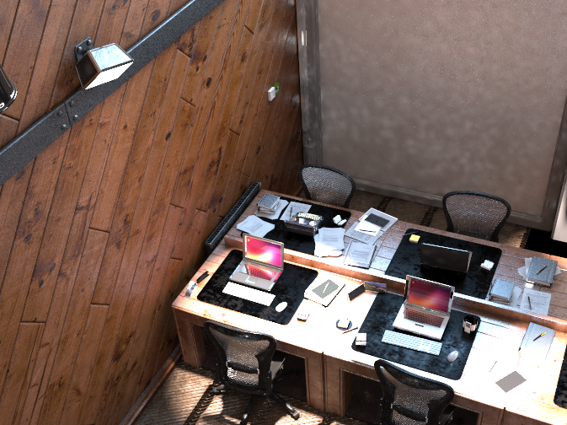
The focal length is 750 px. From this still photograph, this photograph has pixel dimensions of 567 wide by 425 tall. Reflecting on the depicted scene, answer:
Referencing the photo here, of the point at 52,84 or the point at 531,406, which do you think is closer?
the point at 52,84

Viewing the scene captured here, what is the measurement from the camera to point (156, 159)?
5.70 m

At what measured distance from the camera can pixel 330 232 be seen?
6.76 m

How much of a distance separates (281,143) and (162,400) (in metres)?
2.98

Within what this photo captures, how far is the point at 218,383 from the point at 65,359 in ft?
4.25

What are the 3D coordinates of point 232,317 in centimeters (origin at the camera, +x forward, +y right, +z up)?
(602, -42, -85)

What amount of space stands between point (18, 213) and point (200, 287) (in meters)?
2.18

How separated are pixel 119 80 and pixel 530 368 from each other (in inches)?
140

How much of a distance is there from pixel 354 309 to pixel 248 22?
2.65m

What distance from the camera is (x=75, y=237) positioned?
498 cm

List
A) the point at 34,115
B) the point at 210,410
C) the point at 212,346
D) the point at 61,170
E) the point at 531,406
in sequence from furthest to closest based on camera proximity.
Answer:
the point at 212,346 → the point at 210,410 → the point at 531,406 → the point at 61,170 → the point at 34,115

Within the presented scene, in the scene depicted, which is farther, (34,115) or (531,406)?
(531,406)

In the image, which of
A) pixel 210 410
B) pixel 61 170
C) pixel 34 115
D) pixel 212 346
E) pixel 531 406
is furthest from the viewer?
pixel 212 346

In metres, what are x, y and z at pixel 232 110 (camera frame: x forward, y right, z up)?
(6.69, -0.45, 0.91)

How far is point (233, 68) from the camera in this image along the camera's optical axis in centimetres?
655

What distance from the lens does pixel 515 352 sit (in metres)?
5.57

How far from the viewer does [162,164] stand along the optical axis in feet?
19.0

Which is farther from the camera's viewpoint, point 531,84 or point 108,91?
point 531,84

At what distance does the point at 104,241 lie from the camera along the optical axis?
208 inches

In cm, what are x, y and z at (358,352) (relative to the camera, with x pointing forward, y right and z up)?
(565, 57, -106)

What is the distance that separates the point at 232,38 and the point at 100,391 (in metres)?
3.09

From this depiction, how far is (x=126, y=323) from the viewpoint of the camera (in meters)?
5.80

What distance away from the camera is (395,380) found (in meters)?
5.51
